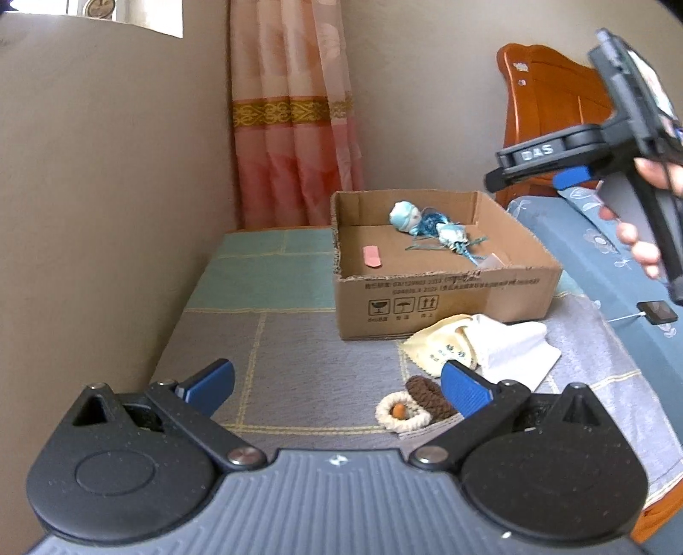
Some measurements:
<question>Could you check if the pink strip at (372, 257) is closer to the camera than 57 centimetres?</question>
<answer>yes</answer>
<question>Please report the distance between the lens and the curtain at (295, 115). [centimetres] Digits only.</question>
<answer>64.8</answer>
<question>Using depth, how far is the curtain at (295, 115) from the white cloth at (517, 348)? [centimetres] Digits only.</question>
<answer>64.9</answer>
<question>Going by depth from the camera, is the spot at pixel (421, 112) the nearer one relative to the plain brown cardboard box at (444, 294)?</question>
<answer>no</answer>
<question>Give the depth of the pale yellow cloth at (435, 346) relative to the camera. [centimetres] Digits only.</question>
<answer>30.0</answer>
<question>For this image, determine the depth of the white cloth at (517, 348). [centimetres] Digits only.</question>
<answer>26.8</answer>
